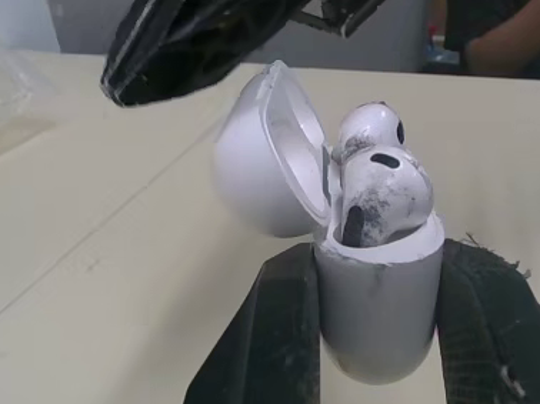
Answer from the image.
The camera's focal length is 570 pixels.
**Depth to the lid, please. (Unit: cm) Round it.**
around 8cm

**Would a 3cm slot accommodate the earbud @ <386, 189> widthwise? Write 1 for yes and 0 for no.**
1

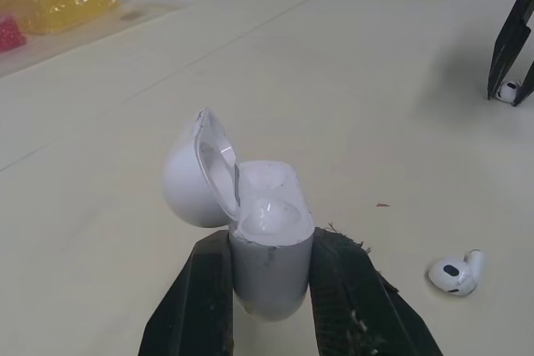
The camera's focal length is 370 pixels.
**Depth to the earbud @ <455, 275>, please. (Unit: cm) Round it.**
around 15cm

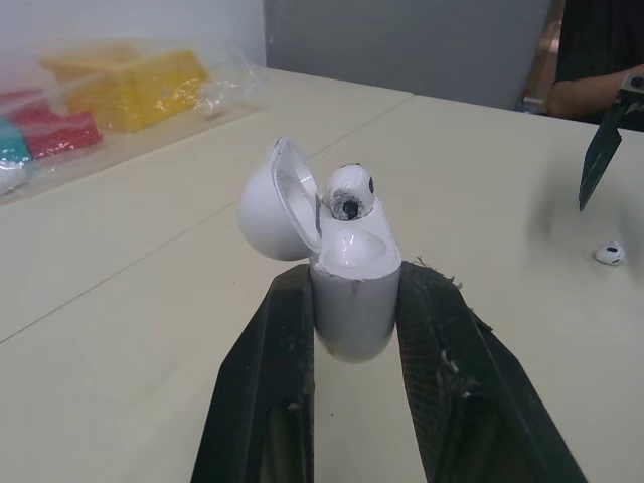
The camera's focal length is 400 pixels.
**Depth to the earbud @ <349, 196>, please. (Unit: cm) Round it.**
around 9cm

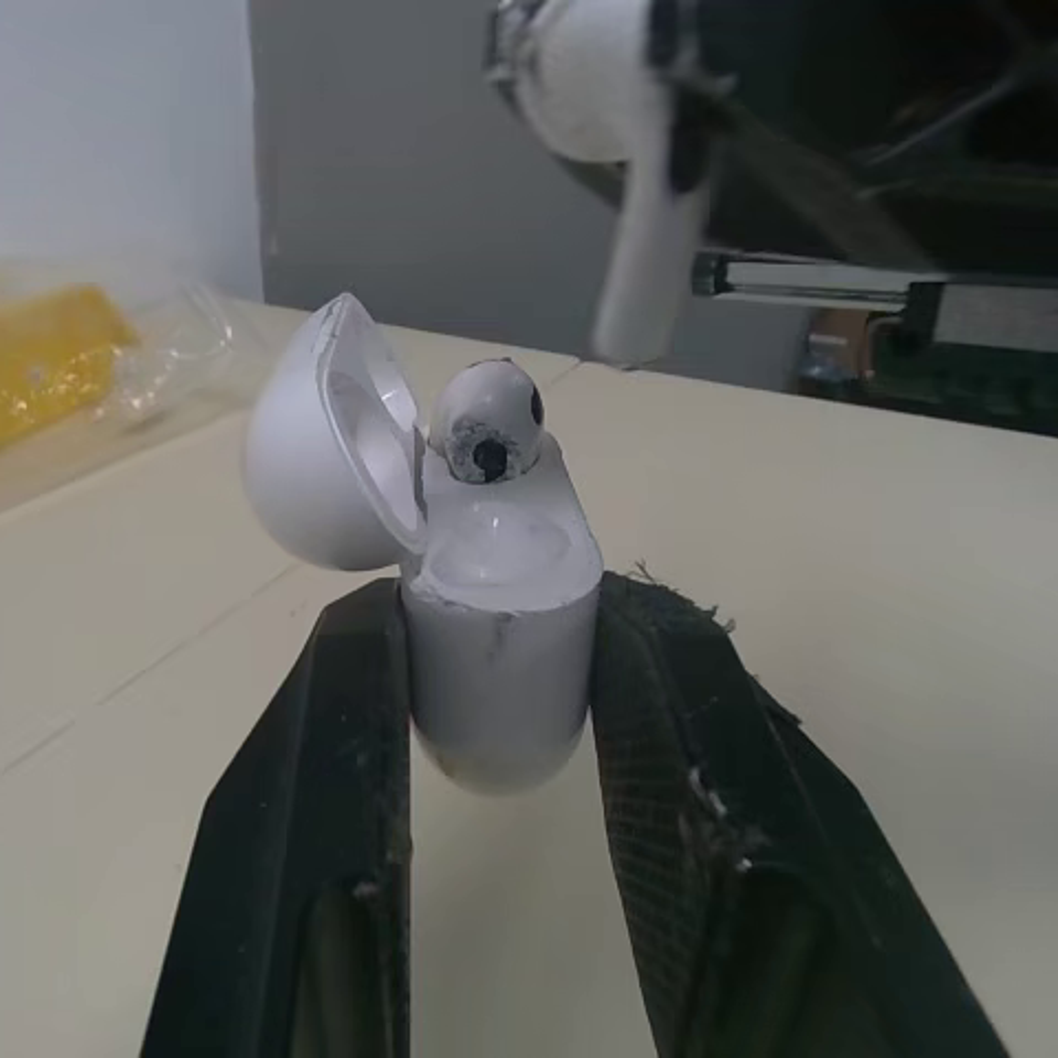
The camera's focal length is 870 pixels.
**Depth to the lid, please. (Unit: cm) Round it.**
around 8cm

